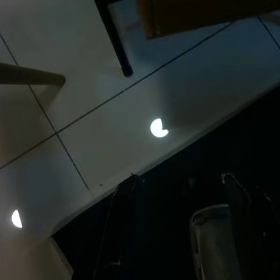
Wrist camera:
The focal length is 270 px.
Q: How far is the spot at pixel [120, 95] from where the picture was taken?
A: 712 mm
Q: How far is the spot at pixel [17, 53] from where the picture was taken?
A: 758 mm
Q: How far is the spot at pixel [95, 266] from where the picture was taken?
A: 70 mm
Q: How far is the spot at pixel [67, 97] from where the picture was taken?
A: 739 mm
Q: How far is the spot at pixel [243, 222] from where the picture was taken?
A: 86 mm
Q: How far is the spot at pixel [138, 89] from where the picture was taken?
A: 709 mm
